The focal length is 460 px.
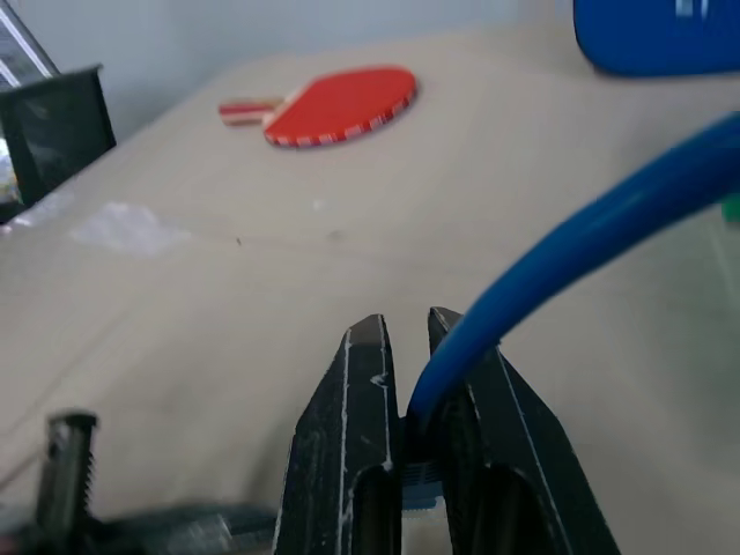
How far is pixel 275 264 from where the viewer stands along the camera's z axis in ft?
0.99

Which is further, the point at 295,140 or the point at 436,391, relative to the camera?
the point at 295,140

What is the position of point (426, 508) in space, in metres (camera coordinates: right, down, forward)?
(0.011, 0.040, 0.080)

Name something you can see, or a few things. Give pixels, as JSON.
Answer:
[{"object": "blue cable", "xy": [600, 213]}]

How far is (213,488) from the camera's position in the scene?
0.20 metres

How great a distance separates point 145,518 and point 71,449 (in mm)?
33

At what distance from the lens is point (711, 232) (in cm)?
21.0

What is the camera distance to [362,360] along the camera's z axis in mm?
74

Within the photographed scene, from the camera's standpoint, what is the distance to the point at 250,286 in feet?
0.96

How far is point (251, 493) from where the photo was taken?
0.624ft

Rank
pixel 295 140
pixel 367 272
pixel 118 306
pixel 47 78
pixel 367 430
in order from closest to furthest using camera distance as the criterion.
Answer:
pixel 367 430
pixel 367 272
pixel 118 306
pixel 295 140
pixel 47 78

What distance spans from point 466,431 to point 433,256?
0.20m

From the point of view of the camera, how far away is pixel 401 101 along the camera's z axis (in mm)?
402

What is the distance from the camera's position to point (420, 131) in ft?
1.23

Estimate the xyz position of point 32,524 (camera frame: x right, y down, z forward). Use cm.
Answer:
(-9.8, 7.2, 13.3)

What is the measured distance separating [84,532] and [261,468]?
7.4 cm

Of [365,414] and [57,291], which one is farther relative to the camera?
[57,291]

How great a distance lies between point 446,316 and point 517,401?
0.02 metres
